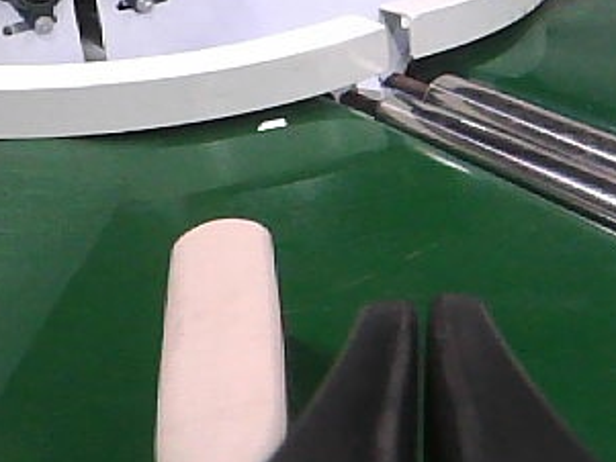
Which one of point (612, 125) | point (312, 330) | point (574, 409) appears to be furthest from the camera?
point (612, 125)

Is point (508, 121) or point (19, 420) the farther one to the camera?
point (508, 121)

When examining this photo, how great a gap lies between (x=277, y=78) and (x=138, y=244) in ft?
0.54

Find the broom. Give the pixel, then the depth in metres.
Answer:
(220,356), 0.320 metres

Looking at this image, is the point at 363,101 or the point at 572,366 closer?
the point at 572,366

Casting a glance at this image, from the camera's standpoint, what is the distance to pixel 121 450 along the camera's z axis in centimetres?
37.8

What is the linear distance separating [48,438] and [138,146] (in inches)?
9.80

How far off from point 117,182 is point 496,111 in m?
0.23

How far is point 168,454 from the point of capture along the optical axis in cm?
29.0

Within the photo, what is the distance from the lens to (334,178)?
551mm

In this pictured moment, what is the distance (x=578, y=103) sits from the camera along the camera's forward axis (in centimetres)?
63.3

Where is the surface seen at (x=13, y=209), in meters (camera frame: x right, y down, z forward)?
(-0.152, -0.013, 0.550)

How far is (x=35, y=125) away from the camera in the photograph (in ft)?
2.01

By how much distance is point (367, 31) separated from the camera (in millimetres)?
647

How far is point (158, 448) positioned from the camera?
29.8 cm

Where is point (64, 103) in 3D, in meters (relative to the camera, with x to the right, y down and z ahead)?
(-0.141, -0.076, 0.605)

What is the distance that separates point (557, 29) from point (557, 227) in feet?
1.06

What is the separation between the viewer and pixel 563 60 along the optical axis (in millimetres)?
699
